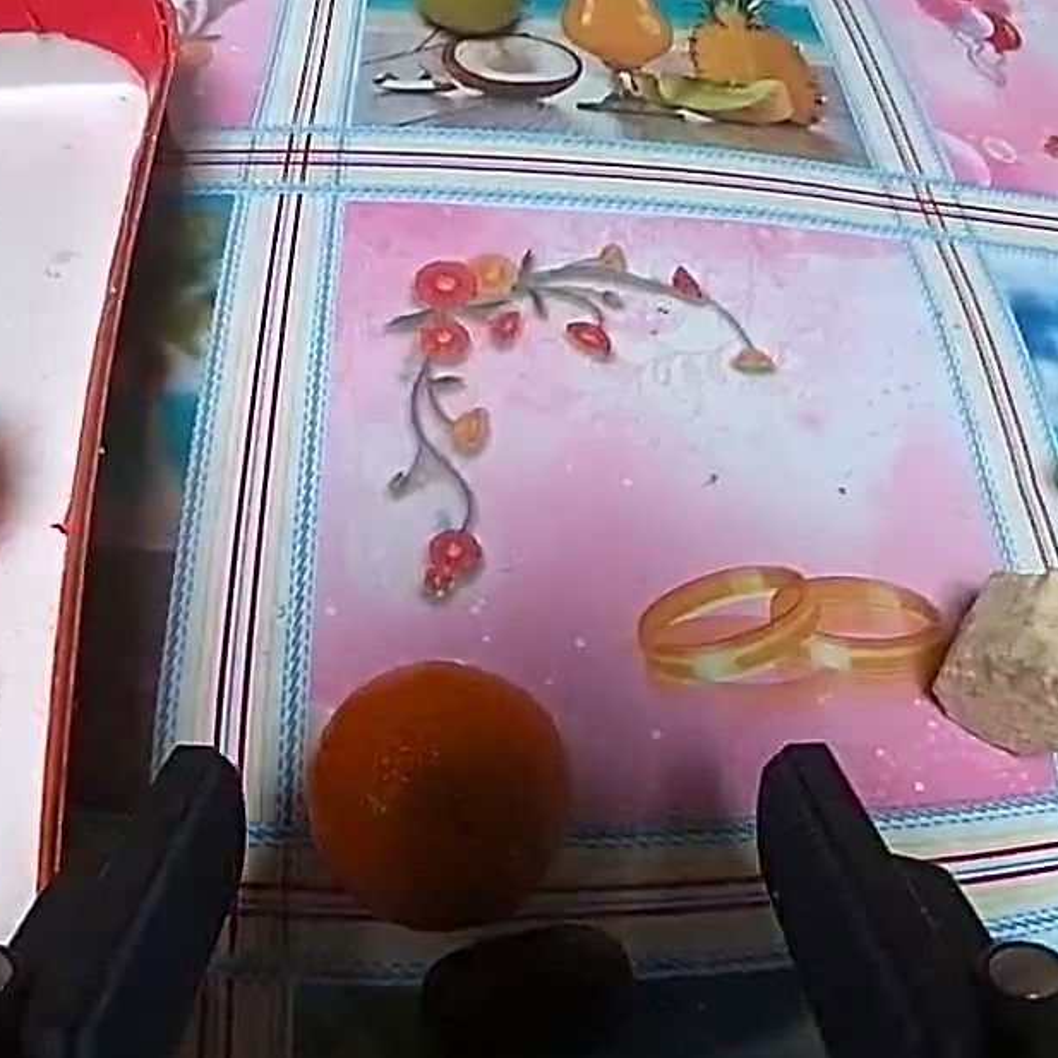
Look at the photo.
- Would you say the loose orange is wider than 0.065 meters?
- no
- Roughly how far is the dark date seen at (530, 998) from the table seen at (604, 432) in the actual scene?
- 0.098 meters
